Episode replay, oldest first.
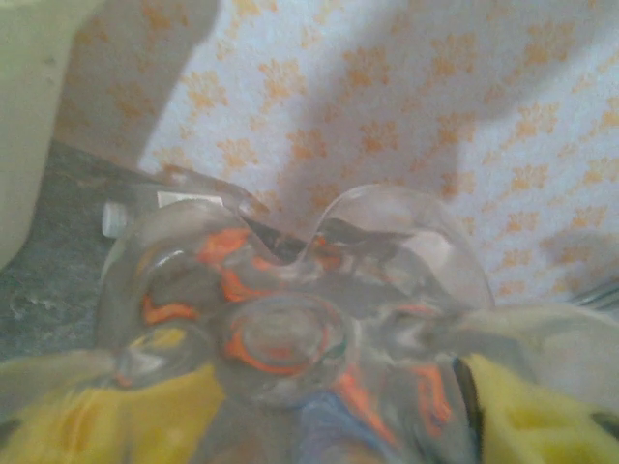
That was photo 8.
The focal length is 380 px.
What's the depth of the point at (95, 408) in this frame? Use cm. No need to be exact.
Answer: Around 7 centimetres
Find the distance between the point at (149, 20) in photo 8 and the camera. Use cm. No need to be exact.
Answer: Around 39 centimetres
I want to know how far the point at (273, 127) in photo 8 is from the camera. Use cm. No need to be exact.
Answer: Around 48 centimetres
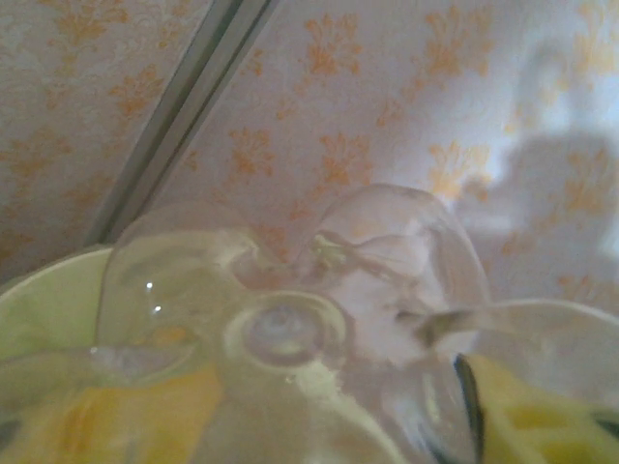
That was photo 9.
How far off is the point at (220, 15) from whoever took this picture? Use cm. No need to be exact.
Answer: Around 30 centimetres
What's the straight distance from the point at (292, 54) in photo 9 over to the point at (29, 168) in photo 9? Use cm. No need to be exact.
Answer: Around 23 centimetres
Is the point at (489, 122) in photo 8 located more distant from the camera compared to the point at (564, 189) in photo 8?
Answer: No
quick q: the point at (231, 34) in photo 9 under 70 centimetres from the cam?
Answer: Yes
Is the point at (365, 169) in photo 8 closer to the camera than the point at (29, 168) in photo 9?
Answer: No
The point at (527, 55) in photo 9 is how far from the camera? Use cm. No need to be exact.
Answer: Around 26 centimetres
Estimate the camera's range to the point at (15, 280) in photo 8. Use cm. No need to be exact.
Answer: Around 38 centimetres
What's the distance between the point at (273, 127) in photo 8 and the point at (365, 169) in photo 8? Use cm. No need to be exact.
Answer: Around 14 centimetres
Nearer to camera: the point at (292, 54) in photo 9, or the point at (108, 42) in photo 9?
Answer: The point at (108, 42) in photo 9
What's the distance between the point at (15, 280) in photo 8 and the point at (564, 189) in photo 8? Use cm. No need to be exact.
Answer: Around 69 centimetres
